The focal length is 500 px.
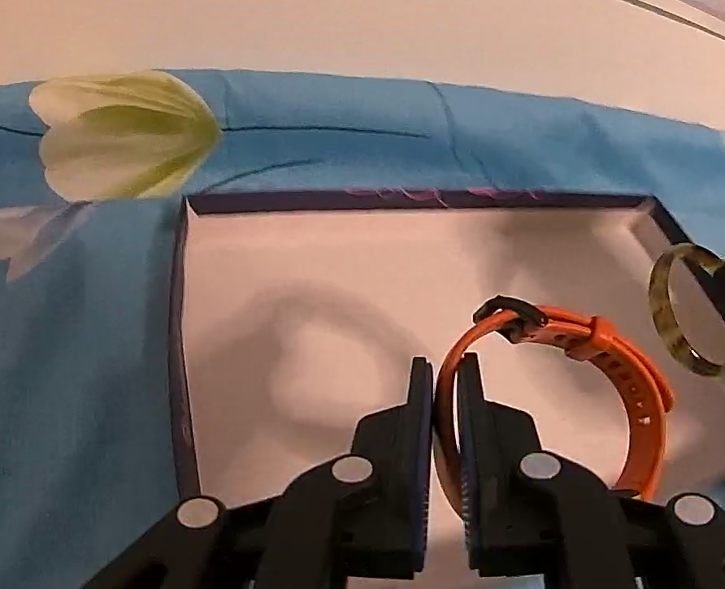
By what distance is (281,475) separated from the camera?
179 millimetres

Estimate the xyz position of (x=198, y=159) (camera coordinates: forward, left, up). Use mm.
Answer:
(292, 104, 81)

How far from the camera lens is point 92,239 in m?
0.226

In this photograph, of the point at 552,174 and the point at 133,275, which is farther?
the point at 552,174

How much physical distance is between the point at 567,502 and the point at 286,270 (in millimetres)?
192

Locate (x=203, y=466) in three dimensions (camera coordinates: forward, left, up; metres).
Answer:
(0.175, 0.061, -0.065)

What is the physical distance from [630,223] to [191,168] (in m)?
0.295

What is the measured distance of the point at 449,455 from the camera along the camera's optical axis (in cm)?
10.9

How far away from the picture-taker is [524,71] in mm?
313

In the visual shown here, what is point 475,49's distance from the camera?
295 millimetres

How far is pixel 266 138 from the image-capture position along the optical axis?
29.1cm

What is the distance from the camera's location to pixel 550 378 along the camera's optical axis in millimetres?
226

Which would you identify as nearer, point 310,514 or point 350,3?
point 310,514

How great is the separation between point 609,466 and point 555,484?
0.161 metres

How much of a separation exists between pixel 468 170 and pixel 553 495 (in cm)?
29.0

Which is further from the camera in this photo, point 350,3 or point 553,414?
point 350,3

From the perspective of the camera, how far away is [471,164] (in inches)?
12.86

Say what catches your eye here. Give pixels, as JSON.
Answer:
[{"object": "orange watch strap", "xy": [599, 370]}, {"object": "mottled olive-brown bangle", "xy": [701, 309]}]
